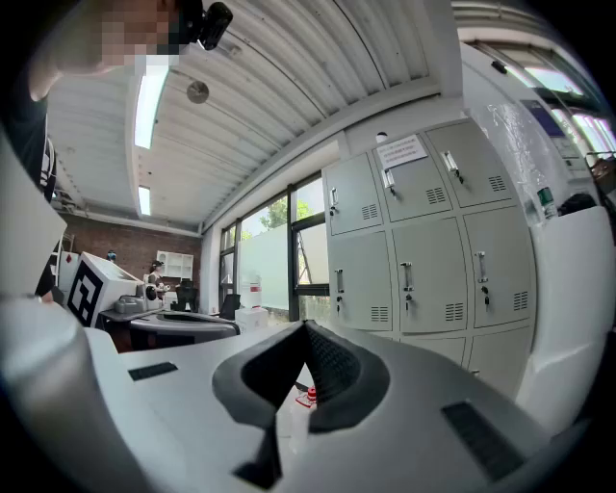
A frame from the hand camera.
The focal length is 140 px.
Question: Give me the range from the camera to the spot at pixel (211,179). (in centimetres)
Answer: Approx. 218 cm

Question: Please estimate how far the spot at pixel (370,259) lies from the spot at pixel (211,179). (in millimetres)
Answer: Approx. 2842 mm

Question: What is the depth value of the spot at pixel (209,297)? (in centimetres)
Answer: Approx. 307 cm

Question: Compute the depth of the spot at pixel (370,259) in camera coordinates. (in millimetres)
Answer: Approx. 594 mm

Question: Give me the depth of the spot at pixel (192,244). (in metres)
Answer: Approx. 3.67 m

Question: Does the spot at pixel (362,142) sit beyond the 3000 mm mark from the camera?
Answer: Nope

